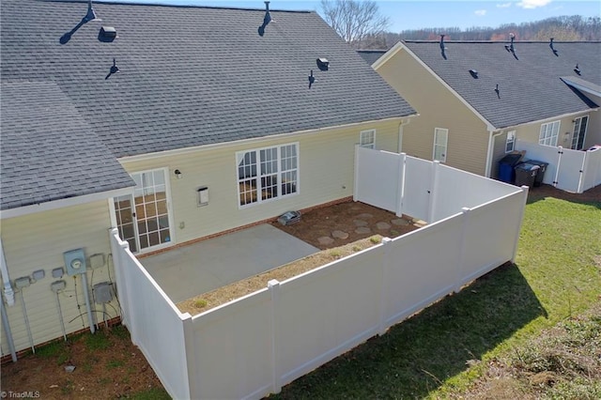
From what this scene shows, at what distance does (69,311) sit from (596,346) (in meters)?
8.67

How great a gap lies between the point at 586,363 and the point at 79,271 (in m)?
8.01

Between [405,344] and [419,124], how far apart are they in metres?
13.6

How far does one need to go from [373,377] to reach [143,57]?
1012 cm

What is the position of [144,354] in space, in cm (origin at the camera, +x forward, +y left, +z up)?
(711, 253, -250)

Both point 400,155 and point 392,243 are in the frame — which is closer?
point 392,243

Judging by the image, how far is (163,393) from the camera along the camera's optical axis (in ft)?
20.7

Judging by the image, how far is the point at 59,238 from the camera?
7.07m

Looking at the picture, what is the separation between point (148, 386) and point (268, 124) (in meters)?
7.33

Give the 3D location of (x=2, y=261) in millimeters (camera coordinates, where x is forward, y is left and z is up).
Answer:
(6535, 4432, -914)

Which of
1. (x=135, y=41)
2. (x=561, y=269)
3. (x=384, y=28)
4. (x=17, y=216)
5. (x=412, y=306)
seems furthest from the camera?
(x=384, y=28)

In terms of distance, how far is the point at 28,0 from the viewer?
1198cm

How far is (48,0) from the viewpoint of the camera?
40.2 feet

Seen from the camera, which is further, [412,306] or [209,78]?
[209,78]

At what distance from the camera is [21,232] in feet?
22.1

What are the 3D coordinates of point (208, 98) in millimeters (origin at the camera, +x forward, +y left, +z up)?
(11891, 2502, 2756)

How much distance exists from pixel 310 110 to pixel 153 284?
8323mm

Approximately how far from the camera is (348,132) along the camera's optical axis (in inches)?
543

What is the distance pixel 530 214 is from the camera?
13523 mm

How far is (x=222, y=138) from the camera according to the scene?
10.8 metres

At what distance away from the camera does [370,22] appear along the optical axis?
72562 millimetres

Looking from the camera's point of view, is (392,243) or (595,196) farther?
(595,196)

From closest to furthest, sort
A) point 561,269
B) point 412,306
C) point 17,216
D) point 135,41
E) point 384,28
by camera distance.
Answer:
point 17,216, point 412,306, point 561,269, point 135,41, point 384,28
